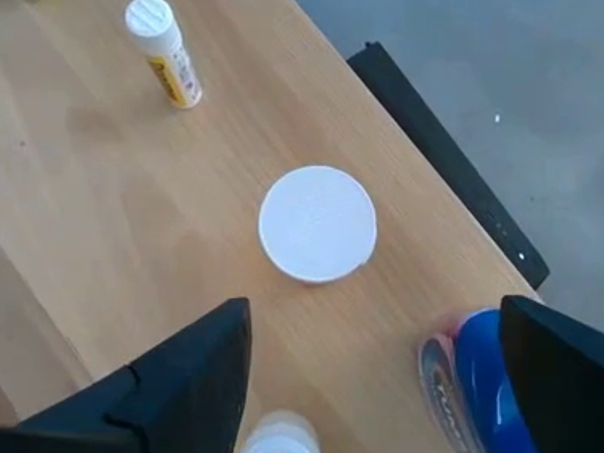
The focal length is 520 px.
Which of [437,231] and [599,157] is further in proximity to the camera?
[599,157]

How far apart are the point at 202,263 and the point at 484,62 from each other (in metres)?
1.280

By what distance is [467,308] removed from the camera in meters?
0.259

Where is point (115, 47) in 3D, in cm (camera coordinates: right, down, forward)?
(-9.8, -9.4, 28.0)

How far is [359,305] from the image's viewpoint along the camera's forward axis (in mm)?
258

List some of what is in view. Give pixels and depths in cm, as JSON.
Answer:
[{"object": "white-capped bottle", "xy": [316, 226], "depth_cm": 20.1}, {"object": "blue bottle", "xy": [488, 410], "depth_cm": 16.8}]

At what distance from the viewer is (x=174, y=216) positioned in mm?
264

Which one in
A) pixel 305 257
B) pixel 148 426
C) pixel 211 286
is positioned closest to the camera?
pixel 148 426

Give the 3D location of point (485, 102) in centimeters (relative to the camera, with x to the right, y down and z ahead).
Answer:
(47.3, -31.9, 131.5)

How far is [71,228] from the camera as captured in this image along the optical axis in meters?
0.263

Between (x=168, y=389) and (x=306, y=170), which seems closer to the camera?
(x=168, y=389)

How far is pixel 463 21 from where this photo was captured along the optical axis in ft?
4.462

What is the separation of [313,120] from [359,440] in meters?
0.162

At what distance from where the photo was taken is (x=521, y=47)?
134.9cm

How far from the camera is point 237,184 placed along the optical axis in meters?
0.268

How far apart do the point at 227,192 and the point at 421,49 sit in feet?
3.978

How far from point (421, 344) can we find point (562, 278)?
1.139m

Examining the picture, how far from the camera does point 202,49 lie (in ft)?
0.923
